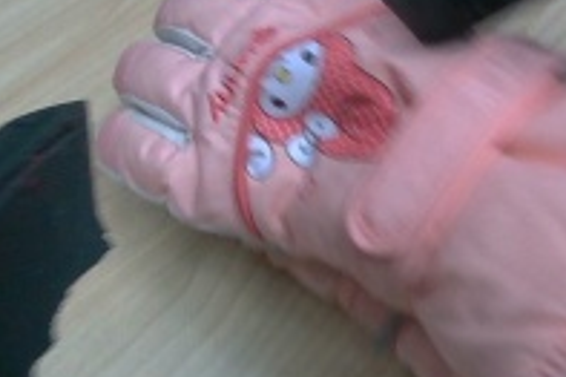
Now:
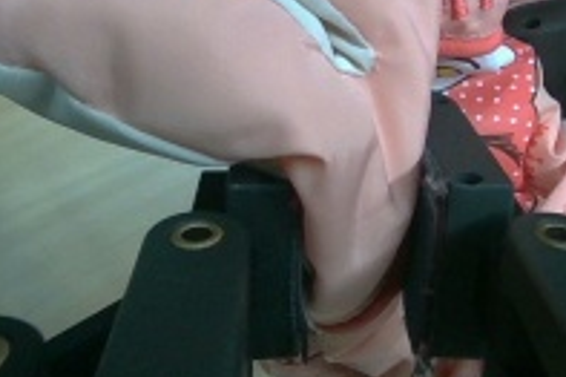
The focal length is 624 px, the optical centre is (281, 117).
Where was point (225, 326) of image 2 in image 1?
on the gripper
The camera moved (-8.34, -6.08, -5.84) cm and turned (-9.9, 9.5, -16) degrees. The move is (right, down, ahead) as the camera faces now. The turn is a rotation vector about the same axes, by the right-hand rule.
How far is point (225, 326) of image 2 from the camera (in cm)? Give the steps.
Same point in image 1: it moves with the camera, so can't triangulate
Depth by eye ≈ 5.8 cm
